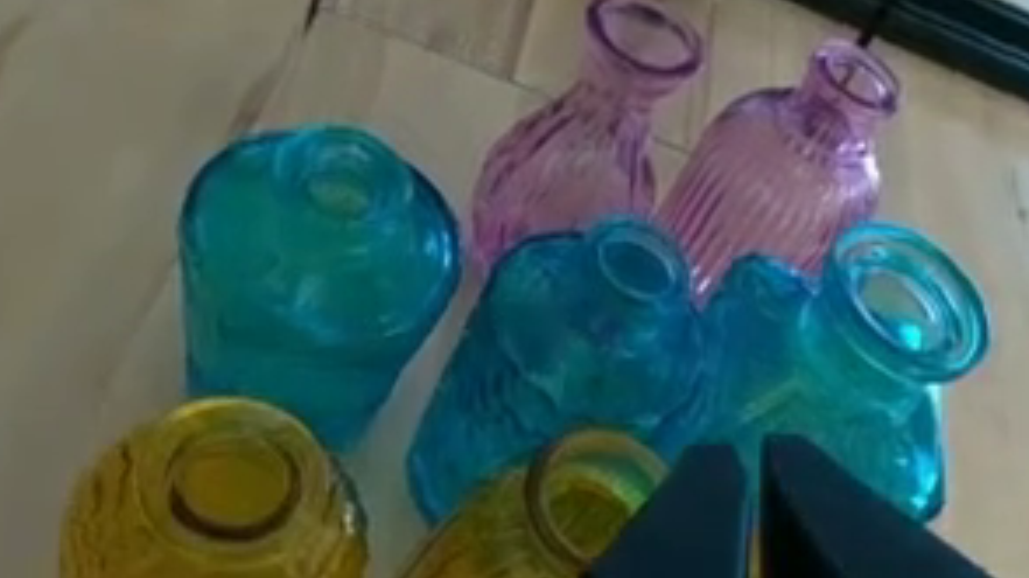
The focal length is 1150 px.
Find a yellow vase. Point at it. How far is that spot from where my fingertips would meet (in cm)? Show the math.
Where the fingertips would meet: at (750, 490), depth ≈ 10.9 cm
Yellow vase: at (211, 541), depth ≈ 21.4 cm
Forward = object depth − fingertip depth = 21.4 − 10.9 = 10.5 cm
Right of the fingertips ≈ -9.1 cm
Down from the fingertips ≈ 2.8 cm
Total distance = √(forward² + right² + down²) = √(10.5² + (-9.1)² + 2.8²) = 14.2 cm
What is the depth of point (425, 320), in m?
0.292
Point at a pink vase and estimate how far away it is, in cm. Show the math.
Position in the image: (568, 162)
Edge pixels: (532, 113), (654, 196)
Apparent size = √((654 − 532)² + (196 − 113)²) = 148 px
True size ≈ 4.7 cm
Depth = focal length × true size ÷ apparent size = 1150 × 4.7 ÷ 148 = 36.5 cm
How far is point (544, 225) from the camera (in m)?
0.368
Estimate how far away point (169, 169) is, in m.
0.433
